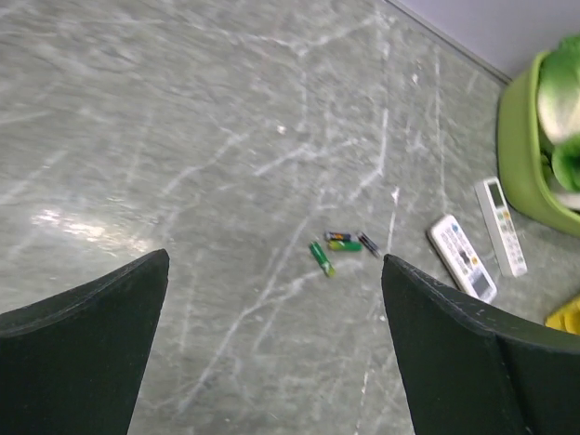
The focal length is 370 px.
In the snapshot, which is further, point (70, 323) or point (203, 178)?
point (203, 178)

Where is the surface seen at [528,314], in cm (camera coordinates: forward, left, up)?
(55.2, -36.6, -14.9)

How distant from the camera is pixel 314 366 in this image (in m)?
0.394

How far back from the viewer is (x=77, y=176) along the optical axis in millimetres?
335

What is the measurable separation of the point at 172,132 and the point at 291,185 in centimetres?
14.2

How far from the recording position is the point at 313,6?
49.4 cm

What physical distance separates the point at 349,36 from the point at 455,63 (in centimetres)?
20.9

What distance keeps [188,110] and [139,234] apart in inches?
5.65

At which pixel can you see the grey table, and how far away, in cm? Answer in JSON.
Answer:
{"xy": [179, 132], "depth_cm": 38.3}

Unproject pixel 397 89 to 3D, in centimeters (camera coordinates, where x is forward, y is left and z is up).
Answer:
(52.9, -15.7, 18.7)

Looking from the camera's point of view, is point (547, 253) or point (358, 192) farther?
point (547, 253)

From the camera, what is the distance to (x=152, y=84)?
1.250 feet

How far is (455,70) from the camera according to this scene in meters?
0.594

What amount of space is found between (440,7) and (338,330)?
521 millimetres

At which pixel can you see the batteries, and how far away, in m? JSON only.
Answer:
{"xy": [337, 238], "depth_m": 0.427}

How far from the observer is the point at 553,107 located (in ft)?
1.676

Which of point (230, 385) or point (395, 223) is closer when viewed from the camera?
point (230, 385)

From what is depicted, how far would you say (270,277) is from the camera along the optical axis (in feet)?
1.289

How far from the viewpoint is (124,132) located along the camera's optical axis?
0.360m
